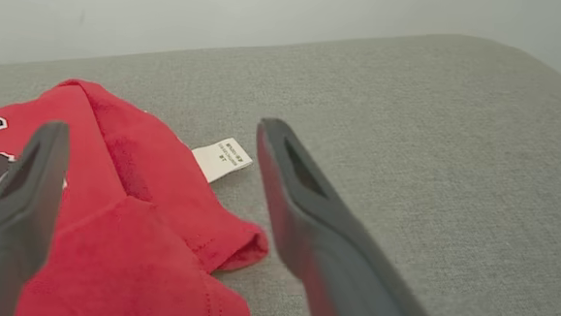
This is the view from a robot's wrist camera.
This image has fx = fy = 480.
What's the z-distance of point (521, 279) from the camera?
Roughly 0.270m from the viewpoint.
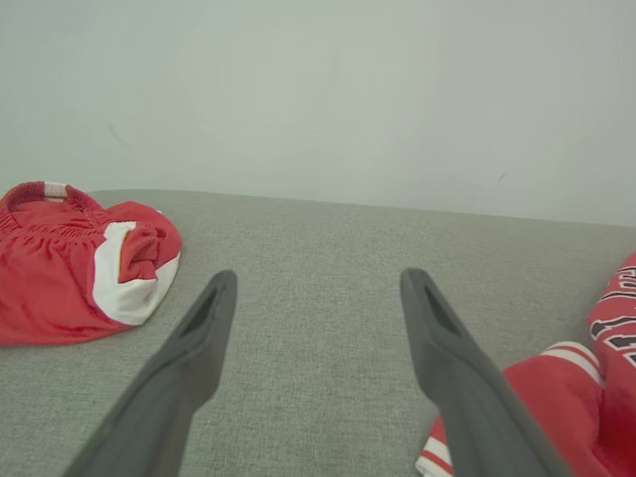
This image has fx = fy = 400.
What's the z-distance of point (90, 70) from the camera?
Roughly 0.559m from the viewpoint.
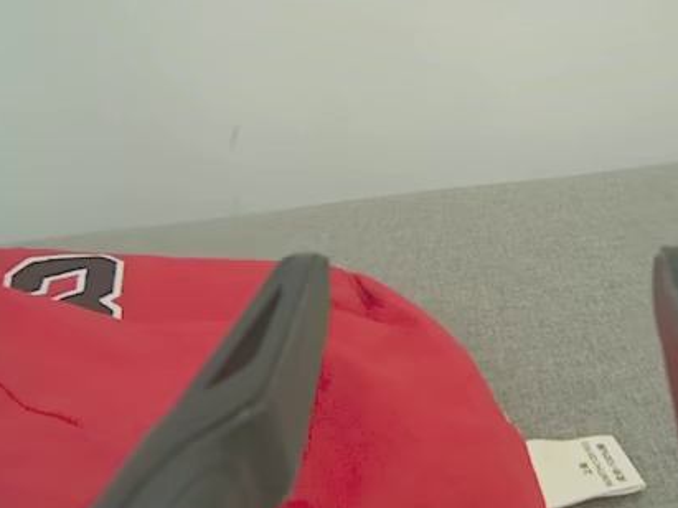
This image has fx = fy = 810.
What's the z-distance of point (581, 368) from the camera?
Roughly 0.290m from the viewpoint.
